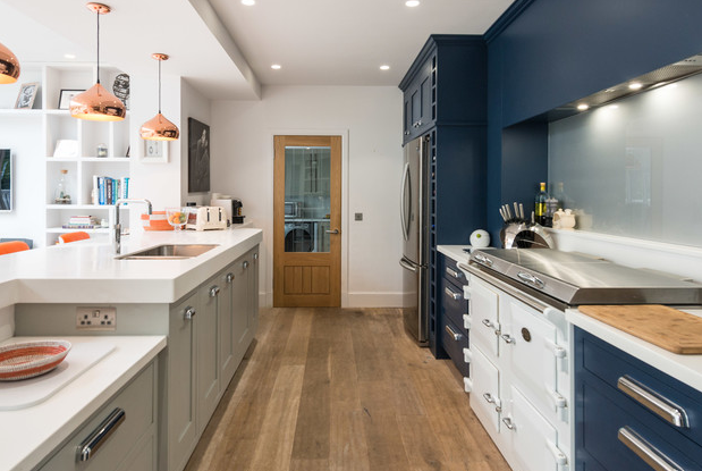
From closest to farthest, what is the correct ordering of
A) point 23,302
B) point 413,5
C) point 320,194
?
point 23,302
point 413,5
point 320,194

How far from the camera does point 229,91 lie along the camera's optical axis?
15.6ft

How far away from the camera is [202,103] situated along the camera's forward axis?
16.0 feet

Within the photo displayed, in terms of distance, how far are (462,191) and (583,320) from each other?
227 cm

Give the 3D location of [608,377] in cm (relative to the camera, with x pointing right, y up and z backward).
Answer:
(79, -43, -148)

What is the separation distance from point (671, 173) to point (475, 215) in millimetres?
1731

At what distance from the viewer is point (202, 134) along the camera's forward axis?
4.78 metres

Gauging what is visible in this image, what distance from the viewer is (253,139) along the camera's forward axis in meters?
5.28

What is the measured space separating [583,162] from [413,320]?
209 centimetres

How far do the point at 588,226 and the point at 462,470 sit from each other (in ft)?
5.18

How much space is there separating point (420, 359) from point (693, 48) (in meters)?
2.82

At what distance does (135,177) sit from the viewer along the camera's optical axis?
4218 mm

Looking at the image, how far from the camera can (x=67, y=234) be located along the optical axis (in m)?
3.51

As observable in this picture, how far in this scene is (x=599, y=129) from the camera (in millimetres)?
2657

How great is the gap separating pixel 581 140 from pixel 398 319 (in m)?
2.76

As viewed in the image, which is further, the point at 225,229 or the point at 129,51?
the point at 225,229

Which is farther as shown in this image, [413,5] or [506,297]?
[413,5]

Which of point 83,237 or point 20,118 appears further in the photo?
point 20,118

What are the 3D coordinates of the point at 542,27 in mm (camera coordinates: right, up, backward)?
(1137, 1244, -2686)

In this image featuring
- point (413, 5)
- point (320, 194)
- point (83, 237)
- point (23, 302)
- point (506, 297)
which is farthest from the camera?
point (320, 194)

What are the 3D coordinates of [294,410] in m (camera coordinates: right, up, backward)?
(-0.35, -1.05, -2.85)

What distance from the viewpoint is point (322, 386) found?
3.20 meters

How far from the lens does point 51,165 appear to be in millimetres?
4675
